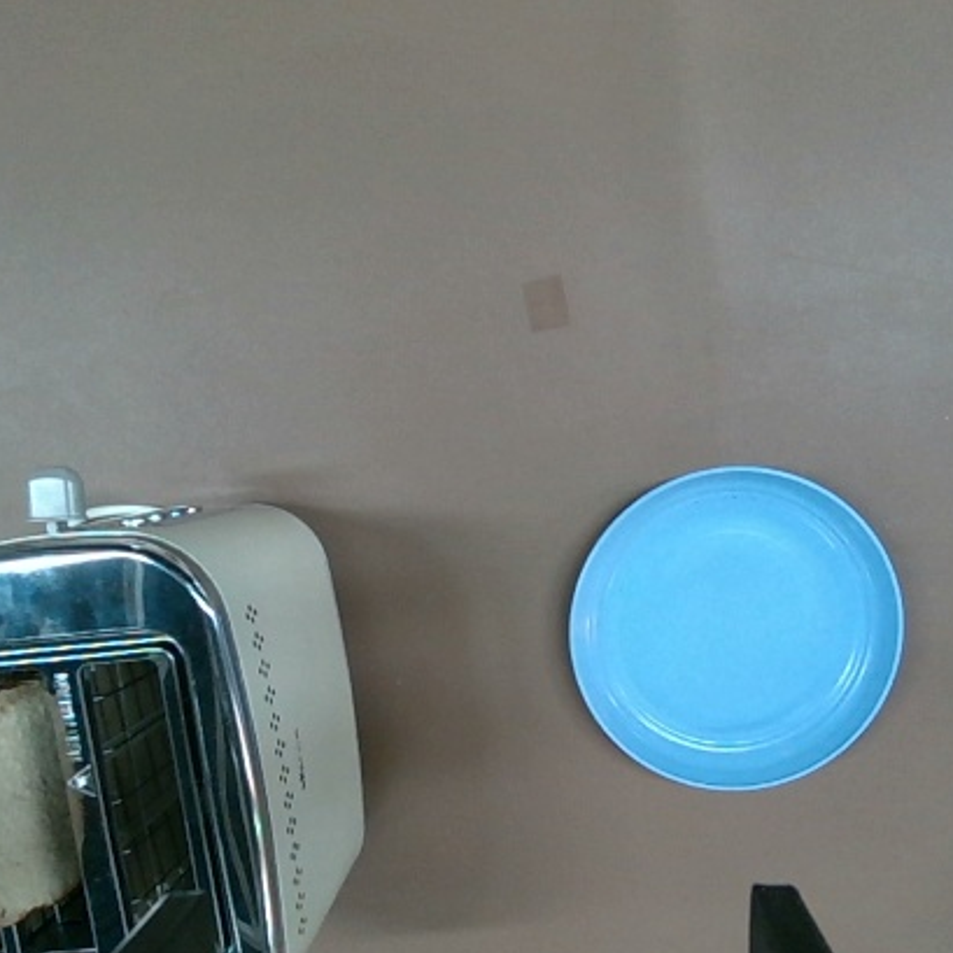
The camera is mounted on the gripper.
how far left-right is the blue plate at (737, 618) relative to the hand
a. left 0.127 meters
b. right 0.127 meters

b.

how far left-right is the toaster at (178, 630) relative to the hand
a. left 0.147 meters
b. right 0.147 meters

a.

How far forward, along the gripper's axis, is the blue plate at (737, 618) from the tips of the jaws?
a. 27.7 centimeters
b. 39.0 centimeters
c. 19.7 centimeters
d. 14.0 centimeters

b.

